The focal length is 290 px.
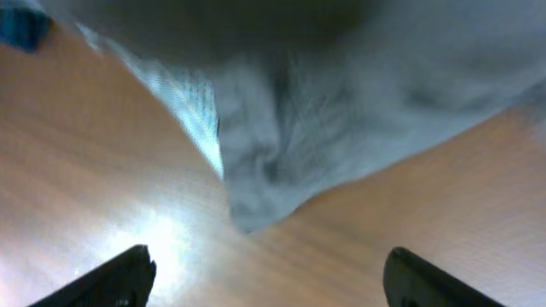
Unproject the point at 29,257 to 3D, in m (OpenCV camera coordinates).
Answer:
(-0.359, 0.152, 0.419)

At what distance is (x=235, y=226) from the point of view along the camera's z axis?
0.873 ft

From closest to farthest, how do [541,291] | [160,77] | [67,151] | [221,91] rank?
[541,291] → [221,91] → [160,77] → [67,151]

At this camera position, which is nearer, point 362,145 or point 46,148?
point 362,145

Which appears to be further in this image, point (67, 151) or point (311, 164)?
point (67, 151)

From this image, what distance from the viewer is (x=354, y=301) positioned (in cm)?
22.3

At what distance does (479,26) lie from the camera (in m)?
0.18

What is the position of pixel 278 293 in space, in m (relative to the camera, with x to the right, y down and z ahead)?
(0.005, 0.121, 0.250)

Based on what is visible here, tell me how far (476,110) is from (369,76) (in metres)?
0.07

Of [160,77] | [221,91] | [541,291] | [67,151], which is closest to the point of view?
[541,291]

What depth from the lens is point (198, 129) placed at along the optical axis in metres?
0.28

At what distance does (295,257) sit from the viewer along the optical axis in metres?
0.24

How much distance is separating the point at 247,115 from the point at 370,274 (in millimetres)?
157

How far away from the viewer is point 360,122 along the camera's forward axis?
8.40 inches

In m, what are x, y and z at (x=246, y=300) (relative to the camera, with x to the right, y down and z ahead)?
(-0.025, 0.133, 0.264)

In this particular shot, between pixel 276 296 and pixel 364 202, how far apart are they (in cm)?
11.4

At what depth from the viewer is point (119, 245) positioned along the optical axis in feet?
1.09

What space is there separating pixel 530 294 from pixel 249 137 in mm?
215

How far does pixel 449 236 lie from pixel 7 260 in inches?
23.59

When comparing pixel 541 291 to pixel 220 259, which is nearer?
pixel 541 291

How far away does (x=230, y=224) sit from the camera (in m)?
0.27

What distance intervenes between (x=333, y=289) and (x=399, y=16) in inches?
8.17

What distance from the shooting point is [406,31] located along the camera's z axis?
20.1 centimetres
